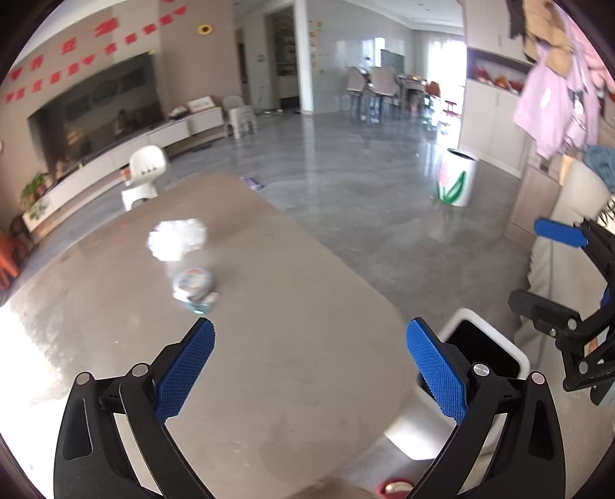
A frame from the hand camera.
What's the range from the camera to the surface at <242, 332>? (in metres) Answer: 0.236 metres
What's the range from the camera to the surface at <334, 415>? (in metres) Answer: 0.170 metres
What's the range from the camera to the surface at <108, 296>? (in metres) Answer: 0.276 metres
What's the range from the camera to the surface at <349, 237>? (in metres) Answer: 0.983 metres
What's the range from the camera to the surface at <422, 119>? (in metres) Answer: 3.344 metres
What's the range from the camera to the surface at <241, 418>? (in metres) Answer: 0.168 metres
